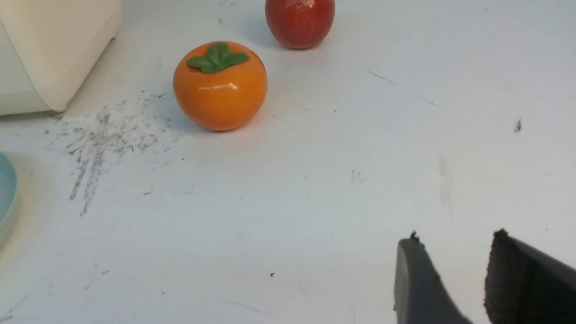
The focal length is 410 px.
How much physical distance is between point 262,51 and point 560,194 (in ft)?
1.126

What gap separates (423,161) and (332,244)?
0.111 meters

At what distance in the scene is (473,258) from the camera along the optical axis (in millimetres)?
255

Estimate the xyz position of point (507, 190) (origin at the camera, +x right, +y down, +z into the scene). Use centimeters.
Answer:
(15.2, 1.5, 29.6)

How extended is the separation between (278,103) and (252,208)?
14.1cm

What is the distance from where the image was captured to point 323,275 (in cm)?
25.2

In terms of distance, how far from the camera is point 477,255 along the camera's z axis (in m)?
0.256

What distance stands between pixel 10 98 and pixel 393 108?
0.350 meters

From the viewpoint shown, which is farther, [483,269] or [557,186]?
[557,186]

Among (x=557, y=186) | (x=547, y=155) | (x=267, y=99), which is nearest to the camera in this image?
(x=557, y=186)

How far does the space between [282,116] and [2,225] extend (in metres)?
0.233

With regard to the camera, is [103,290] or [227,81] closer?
[103,290]

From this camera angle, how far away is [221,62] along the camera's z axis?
34.9 centimetres

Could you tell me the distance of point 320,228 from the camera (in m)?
0.280

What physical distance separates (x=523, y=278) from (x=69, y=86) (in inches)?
16.41

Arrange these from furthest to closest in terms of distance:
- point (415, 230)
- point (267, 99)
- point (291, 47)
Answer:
point (291, 47)
point (267, 99)
point (415, 230)

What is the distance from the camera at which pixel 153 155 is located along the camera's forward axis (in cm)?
35.4

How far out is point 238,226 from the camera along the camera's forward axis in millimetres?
287

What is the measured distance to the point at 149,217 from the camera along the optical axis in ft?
0.980

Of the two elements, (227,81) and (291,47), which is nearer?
(227,81)

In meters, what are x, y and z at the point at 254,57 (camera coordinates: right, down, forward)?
(-0.037, -0.100, 0.363)

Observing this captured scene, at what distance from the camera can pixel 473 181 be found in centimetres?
30.6

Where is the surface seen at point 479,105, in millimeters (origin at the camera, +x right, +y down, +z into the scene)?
(168, -59, 378)
